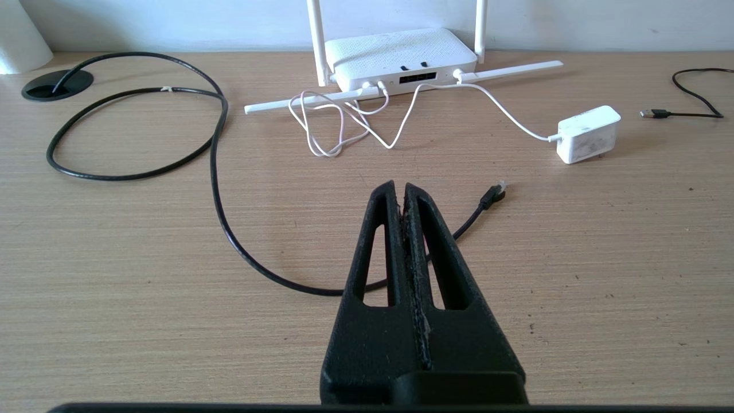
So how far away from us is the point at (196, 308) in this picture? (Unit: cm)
31.1 centimeters

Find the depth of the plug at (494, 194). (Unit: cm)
38.6 centimeters

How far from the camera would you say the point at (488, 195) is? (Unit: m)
0.381 meters

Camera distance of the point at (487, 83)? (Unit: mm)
546 millimeters

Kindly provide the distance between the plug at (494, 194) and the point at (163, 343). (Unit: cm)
32.9 centimeters

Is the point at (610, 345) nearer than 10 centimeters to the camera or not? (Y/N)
N

